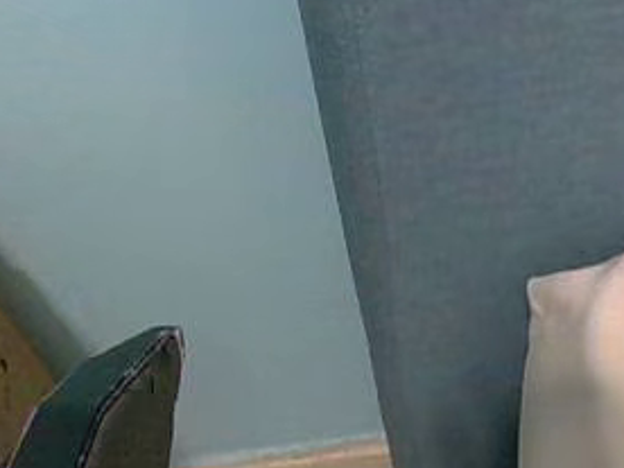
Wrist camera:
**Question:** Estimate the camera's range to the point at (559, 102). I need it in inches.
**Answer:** About 11.9 in.

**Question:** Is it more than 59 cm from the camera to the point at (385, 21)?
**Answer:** No.

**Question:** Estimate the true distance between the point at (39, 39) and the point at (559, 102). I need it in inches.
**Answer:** About 9.5 in.

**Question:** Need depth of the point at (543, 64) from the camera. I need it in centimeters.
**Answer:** About 29.2 cm.

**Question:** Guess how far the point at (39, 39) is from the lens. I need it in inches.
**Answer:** About 16.5 in.

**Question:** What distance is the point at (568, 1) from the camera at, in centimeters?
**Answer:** About 27.7 cm.

